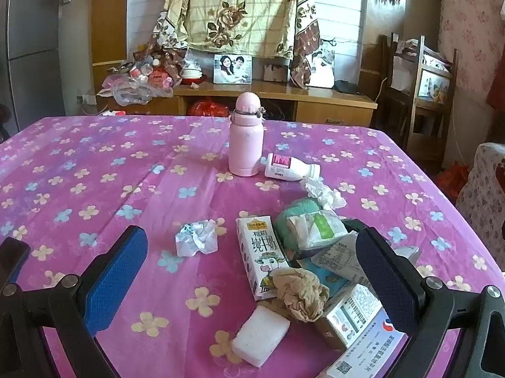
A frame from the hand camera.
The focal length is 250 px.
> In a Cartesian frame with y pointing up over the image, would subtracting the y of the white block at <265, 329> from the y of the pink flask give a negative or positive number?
positive
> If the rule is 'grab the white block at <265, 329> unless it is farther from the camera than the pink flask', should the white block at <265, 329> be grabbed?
yes
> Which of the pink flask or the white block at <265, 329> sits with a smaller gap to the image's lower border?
the white block
